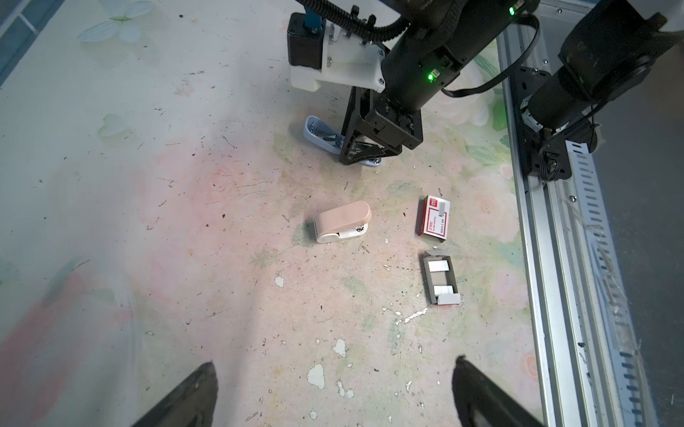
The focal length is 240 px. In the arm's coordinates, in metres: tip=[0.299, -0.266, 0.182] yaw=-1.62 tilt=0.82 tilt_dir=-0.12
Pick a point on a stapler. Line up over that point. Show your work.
Stapler: pixel (340, 223)
Spot straight below the gripper: (317, 342)
Gap right in the picture ≈ 0.022 m
Gap up in the picture ≈ 0.112 m
Picture right, in the arm's axes = (cos(yaw), sin(yaw)) = (cos(-1.62), sin(-1.62)) = (-0.049, -0.999)
Picture up, in the arm's axes = (-sin(yaw), cos(yaw)) = (0.999, -0.049)
Move = gap right × picture right + gap up × picture up = 0.022 × (-0.049, -0.999) + 0.112 × (0.999, -0.049) = (0.111, -0.027) m
New position = tip + move = (0.299, -0.266) + (0.111, -0.027) = (0.410, -0.293) m
Length of the move = √(0.111² + (-0.027)²) = 0.114 m
Lined up already (within 0.02 m)? 0.114 ≥ 0.02, so no
